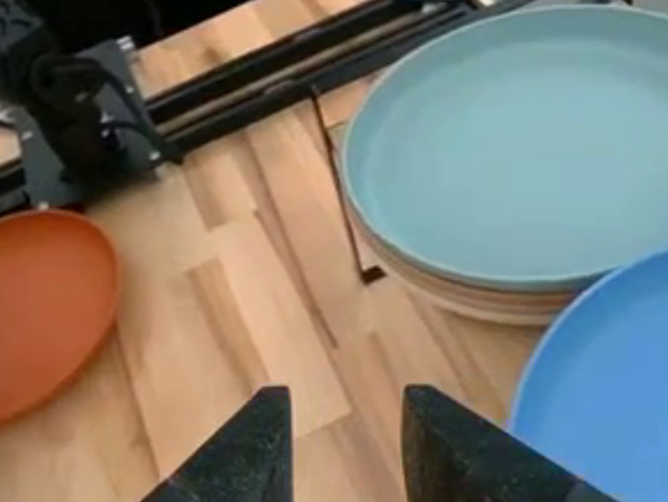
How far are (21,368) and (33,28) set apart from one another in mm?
260

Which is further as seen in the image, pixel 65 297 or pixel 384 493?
pixel 65 297

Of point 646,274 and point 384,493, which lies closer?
point 646,274

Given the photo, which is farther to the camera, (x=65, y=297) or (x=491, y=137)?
(x=65, y=297)

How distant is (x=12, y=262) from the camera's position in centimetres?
63.3

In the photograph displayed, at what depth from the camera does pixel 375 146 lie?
1.361 ft

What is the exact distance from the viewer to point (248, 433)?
8.8cm

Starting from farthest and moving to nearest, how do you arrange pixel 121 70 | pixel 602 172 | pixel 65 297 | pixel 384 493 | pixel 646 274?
1. pixel 121 70
2. pixel 65 297
3. pixel 384 493
4. pixel 602 172
5. pixel 646 274

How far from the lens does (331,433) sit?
0.492 m

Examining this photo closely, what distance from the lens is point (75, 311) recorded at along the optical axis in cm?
58.9

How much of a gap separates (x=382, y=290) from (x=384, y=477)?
5.72 inches

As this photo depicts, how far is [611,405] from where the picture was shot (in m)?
0.286

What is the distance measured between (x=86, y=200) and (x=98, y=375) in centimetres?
18.2

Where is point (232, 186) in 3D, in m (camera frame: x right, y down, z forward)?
(-0.090, -0.056, 0.657)

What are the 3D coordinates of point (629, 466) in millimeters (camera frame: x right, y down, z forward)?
(109, 80, 281)

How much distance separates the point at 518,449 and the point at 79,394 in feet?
1.685

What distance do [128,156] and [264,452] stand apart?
0.626 m

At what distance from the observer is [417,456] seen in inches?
3.85

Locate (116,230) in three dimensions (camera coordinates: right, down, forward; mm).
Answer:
(-192, -18, 650)

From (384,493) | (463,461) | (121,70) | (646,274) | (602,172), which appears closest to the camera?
(463,461)

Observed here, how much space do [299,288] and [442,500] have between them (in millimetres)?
487

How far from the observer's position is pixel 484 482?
0.076 m

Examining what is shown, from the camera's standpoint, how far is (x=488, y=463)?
80 mm
